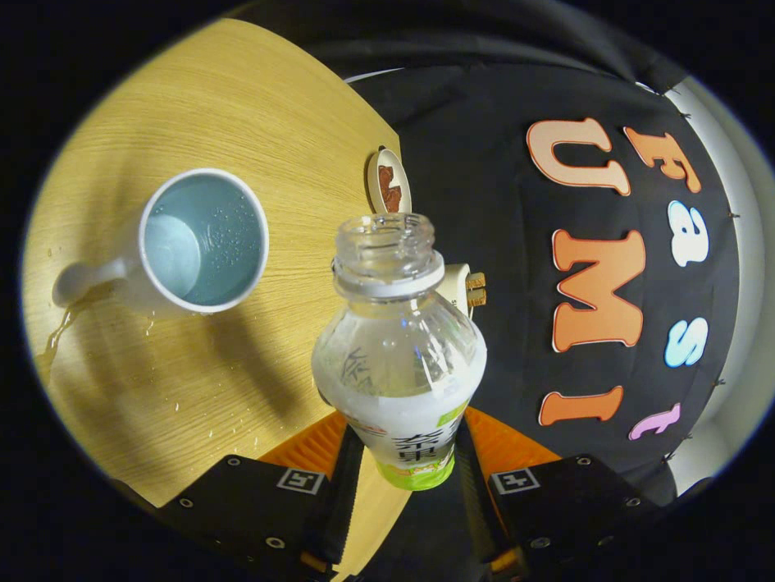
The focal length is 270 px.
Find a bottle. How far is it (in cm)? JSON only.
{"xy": [398, 350], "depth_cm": 8.2}
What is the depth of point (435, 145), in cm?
66.8
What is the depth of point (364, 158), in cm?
50.7
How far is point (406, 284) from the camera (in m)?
0.075
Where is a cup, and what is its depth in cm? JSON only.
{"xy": [187, 264], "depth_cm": 15.3}
